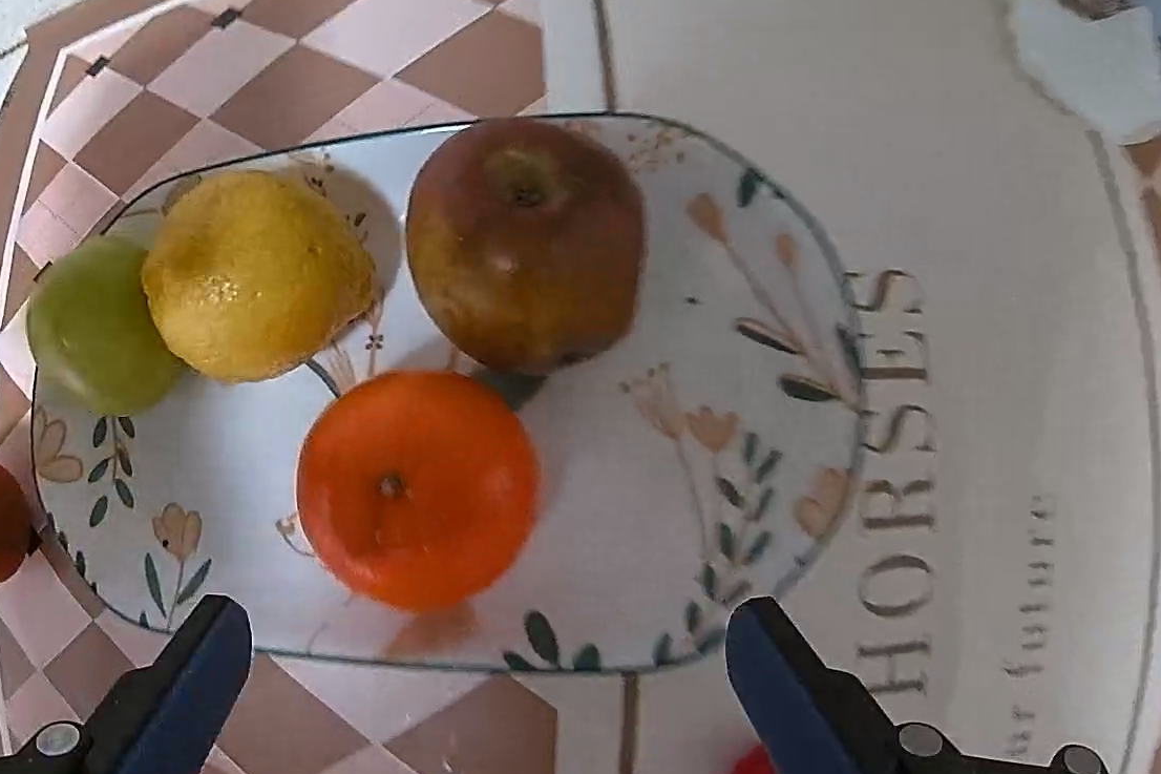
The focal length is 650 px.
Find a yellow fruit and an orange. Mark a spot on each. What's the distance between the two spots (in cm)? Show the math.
Yellow fruit: pixel (254, 273), depth ~ 15.7 cm
Orange: pixel (417, 473), depth ~ 14.8 cm
Gap across the image ~ 6.7 cm
Depth gap = 15.7 - 14.8 = 0.9 cm
Total distance = sqrt(gap across the image**2 + depth gap**2) = sqrt(6.7**2 + 0.9**2) = 6.8 cm
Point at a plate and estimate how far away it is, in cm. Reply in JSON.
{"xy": [697, 454], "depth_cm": 18.3}
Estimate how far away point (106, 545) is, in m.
0.204
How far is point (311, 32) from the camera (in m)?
0.234
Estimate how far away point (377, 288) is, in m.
0.206
